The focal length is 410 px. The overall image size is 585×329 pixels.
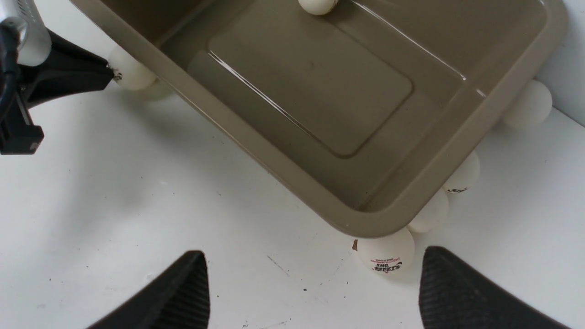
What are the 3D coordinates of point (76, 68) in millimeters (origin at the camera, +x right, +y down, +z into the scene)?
(-165, -76, 305)

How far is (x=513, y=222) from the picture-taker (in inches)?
12.92

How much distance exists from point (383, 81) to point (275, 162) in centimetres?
16.8

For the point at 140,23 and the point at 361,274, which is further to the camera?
the point at 140,23

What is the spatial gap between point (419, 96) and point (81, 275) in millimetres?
311

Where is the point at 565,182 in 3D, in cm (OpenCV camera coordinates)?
(21.5, 0.8, 34.0)

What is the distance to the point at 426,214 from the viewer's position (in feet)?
0.975

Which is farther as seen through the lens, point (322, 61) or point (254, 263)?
point (322, 61)

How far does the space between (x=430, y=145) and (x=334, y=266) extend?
12.4cm

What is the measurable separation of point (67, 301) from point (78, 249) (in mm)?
39

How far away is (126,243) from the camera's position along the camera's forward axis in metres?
0.324

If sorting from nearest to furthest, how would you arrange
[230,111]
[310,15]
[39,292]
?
[230,111] < [39,292] < [310,15]

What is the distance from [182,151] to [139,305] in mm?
277

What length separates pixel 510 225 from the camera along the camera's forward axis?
0.328 meters

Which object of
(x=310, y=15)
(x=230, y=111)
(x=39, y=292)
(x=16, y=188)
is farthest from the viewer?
(x=310, y=15)

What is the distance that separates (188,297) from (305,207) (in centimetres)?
23.6

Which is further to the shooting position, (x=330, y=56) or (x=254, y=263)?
(x=330, y=56)

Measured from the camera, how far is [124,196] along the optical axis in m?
0.337

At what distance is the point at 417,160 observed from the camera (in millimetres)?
324

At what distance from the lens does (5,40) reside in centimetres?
23.4

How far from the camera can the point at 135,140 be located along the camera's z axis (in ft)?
1.161

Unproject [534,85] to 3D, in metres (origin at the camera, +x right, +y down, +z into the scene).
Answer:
(0.184, -0.068, 0.329)

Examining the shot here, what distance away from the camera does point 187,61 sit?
0.377 m
